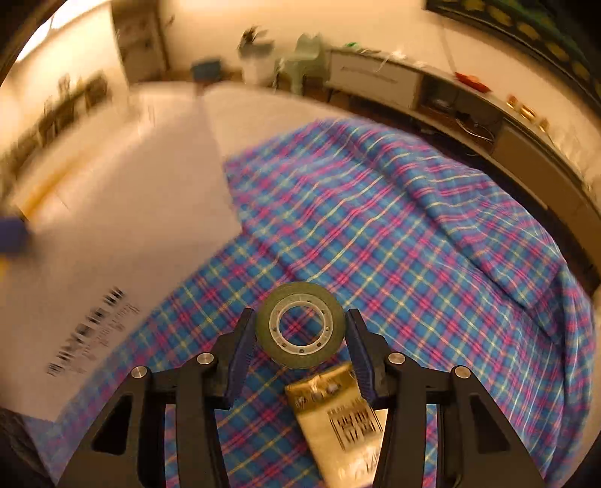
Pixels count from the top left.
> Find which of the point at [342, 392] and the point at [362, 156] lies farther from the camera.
The point at [362, 156].
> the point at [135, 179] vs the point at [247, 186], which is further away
The point at [247, 186].
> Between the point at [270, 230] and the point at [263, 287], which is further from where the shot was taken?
The point at [270, 230].
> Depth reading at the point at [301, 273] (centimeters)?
16.3 cm.
